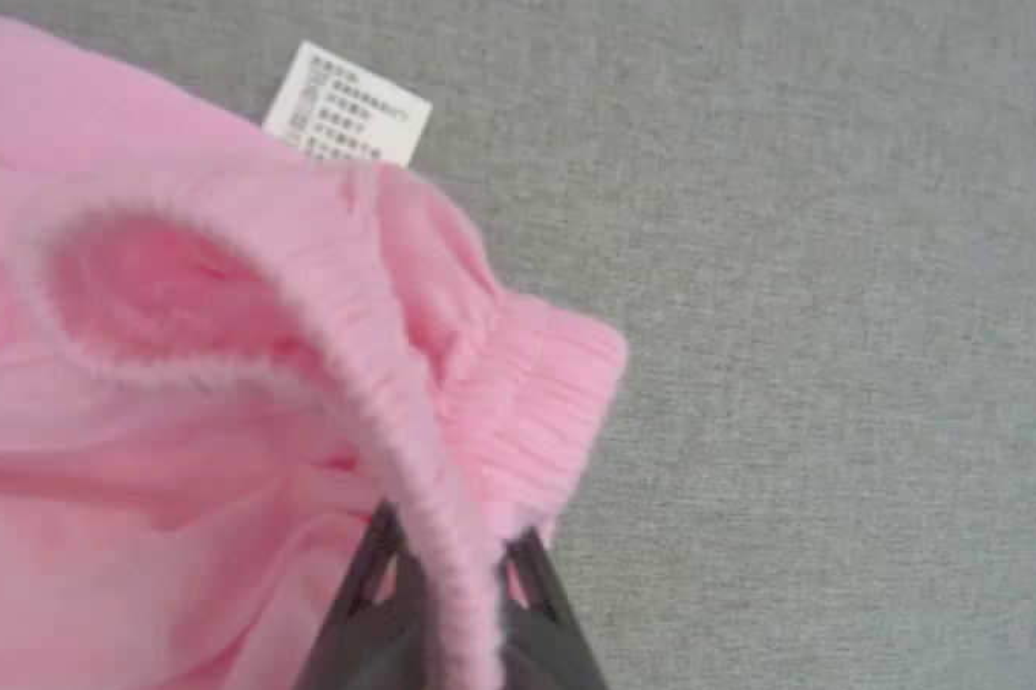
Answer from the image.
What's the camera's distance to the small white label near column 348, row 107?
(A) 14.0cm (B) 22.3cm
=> A
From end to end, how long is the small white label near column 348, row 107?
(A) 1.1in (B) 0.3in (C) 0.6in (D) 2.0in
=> A
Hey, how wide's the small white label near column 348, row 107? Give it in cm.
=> 1.8cm
